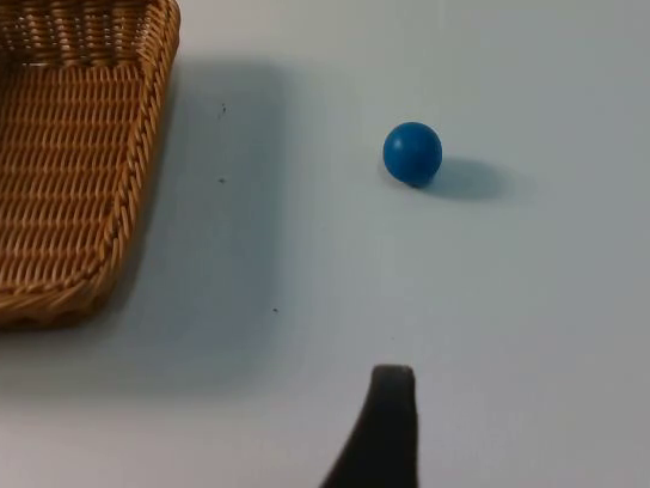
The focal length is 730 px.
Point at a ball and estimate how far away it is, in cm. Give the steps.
Position in the image: (412, 153)
Opposite edges: (385, 139), (439, 166)
Apparent size = √((439 − 385)² + (166 − 139)²) = 60 px
Physical size ≈ 4.3 cm
Distance = focal length × physical size / apparent size = 730 × 4.3 / 60 = 52.3 cm
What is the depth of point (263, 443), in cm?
40.4
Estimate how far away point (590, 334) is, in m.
0.454
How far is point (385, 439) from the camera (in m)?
0.092
